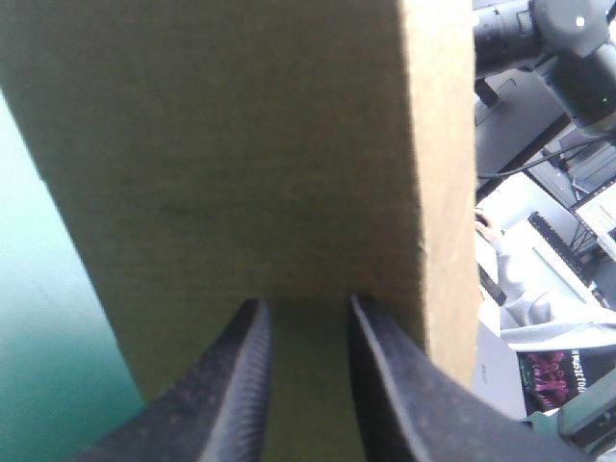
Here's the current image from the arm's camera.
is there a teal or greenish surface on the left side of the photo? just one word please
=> yes
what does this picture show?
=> a close-up, tilted view of a big brown box-like object with two dark gripper tips at the bottom, a teal surface on the left and a blurry, cluttered background with dark equipment on the right.
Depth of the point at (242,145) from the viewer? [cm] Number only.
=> 10.8
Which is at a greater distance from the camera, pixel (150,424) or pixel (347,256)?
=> pixel (347,256)
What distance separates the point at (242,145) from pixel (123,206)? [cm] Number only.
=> 4.0
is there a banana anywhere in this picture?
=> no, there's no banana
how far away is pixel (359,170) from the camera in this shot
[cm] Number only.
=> 10.3
